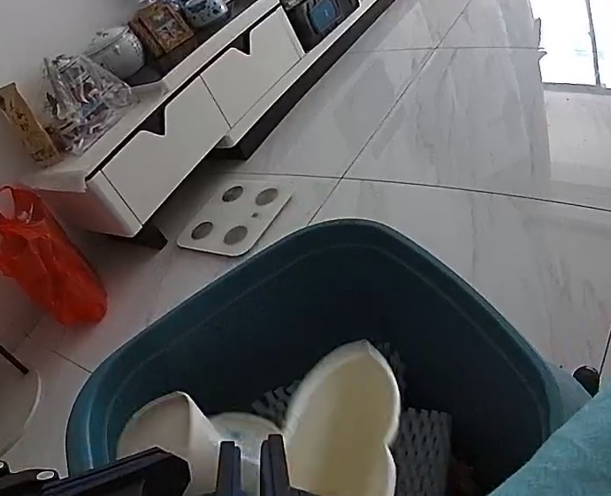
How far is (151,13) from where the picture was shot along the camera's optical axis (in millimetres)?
1675

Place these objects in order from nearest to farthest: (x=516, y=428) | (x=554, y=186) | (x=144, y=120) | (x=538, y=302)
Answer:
(x=516, y=428) < (x=538, y=302) < (x=554, y=186) < (x=144, y=120)

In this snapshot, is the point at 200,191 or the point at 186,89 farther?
the point at 200,191

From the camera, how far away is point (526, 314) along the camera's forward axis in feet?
3.271

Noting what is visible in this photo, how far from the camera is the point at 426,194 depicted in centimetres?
135.2

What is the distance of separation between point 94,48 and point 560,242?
4.849 feet

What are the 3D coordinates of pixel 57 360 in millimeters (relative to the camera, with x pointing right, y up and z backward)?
(-712, -312, -1422)

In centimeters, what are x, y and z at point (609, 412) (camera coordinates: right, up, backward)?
(8.0, -3.9, -12.1)

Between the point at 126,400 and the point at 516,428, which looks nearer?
the point at 516,428

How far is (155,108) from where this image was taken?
152.0 centimetres

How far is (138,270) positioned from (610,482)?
5.208ft

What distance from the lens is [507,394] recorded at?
21.0cm

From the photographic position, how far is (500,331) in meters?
0.211

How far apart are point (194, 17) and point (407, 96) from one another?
2.524 feet

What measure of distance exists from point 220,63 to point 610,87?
1224mm

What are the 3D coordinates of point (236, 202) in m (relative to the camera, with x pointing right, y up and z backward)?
(-0.206, 0.140, -1.635)

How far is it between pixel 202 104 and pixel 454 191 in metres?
0.816

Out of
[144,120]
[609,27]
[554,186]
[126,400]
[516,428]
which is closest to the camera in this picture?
[516,428]

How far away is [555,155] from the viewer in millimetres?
1288

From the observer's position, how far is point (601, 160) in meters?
1.220

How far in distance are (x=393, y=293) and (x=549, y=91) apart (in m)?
1.497

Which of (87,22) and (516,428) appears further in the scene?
(87,22)

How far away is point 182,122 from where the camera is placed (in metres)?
1.604
